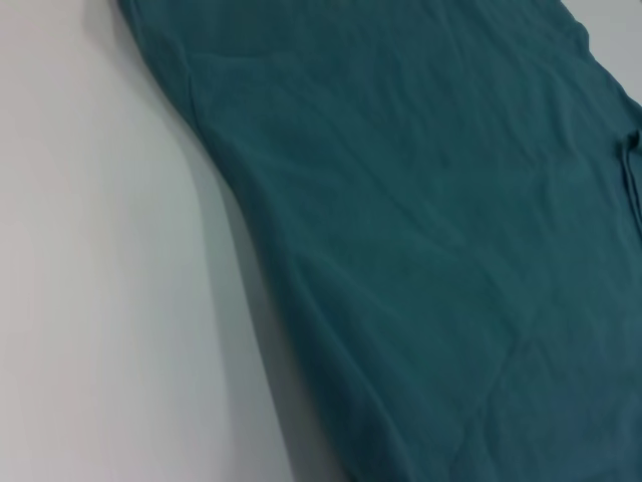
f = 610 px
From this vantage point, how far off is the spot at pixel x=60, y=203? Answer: 8.5 in.
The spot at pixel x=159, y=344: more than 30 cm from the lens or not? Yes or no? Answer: No.
